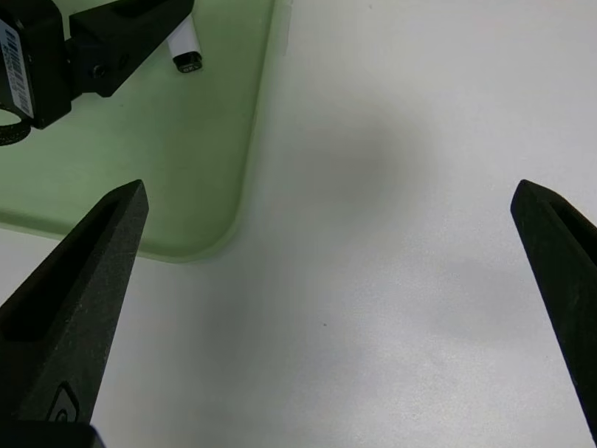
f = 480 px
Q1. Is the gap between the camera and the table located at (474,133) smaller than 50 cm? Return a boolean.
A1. true

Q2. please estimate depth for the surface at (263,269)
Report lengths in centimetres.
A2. 24 cm

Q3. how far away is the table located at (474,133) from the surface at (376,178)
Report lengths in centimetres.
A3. 5 cm

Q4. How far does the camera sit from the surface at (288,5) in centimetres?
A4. 23 cm

